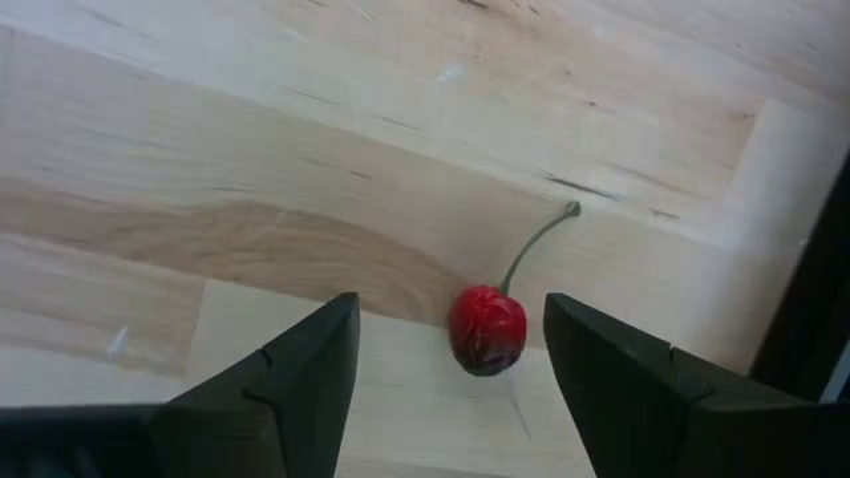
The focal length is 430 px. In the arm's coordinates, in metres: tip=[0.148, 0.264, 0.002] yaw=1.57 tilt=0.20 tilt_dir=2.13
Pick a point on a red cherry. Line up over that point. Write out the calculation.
Red cherry: pixel (488, 323)
Spot straight below the gripper: (453, 293)
Gap right in the image ≈ 0.007 m
Gap up in the image ≈ -0.005 m
Image right, in the arm's axes = (cos(yaw), sin(yaw)) = (cos(1.57), sin(1.57)) = (0.001, 1.000)
Image up, in the arm's axes = (-sin(yaw), cos(yaw)) = (-1.000, 0.001)
Move = gap right * image right + gap up * image up = 0.007 * (0.001, 1.000) + (-0.005) * (-1.000, 0.001) = (0.005, 0.007) m
New position = tip + move = (0.148, 0.264) + (0.005, 0.007) = (0.153, 0.271) m
Distance to move = sqrt(0.005^2 + 0.007^2) = 0.009 m
Already lined up (within 0.02 m)? 0.009 < 0.02, so yes
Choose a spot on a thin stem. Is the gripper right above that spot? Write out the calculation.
Thin stem: pixel (574, 207)
Spot straight below the gripper: (453, 293)
Gap right in the image ≈ 0.037 m
Gap up in the image ≈ 0.022 m
Image right, in the arm's axes = (cos(yaw), sin(yaw)) = (cos(1.57), sin(1.57)) = (0.001, 1.000)
Image up, in the arm's axes = (-sin(yaw), cos(yaw)) = (-1.000, 0.001)
Move = gap right * image right + gap up * image up = 0.037 * (0.001, 1.000) + 0.022 * (-1.000, 0.001) = (-0.022, 0.037) m
New position = tip + move = (0.148, 0.264) + (-0.022, 0.037) = (0.126, 0.301) m
Distance to move = sqrt((-0.022)^2 + 0.037^2) = 0.043 m
Lined up (within 0.02 m)? 0.043 >= 0.02, so no
